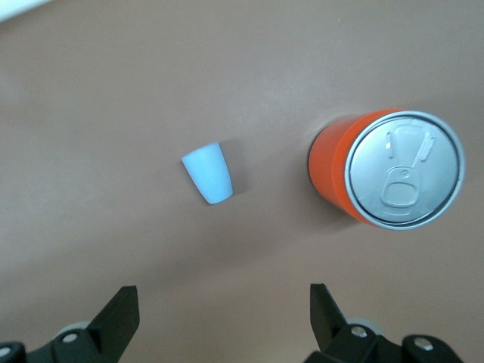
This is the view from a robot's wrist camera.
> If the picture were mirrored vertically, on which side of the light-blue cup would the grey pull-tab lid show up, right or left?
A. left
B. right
B
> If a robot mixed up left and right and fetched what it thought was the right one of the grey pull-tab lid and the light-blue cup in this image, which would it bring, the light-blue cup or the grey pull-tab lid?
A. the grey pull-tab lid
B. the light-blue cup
B
